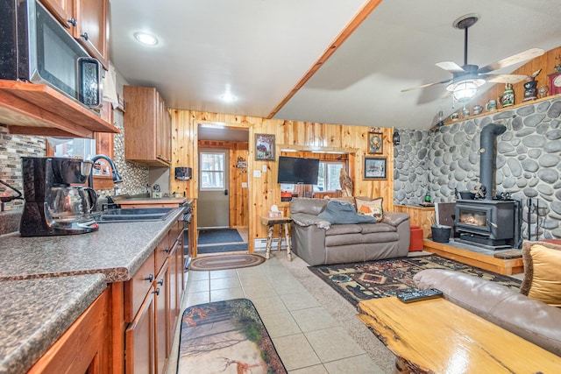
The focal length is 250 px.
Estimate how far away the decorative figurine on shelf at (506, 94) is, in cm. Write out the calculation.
Endpoints: (506, 83), (507, 106)
Real size ~ 37.2 cm
Size in pixels = sqrt((507 - 506)**2 + (106 - 83)**2) = 23 px
Depth = focal length * real size / size in pixels = 250 * 37.2 / 23 = 404.3 cm
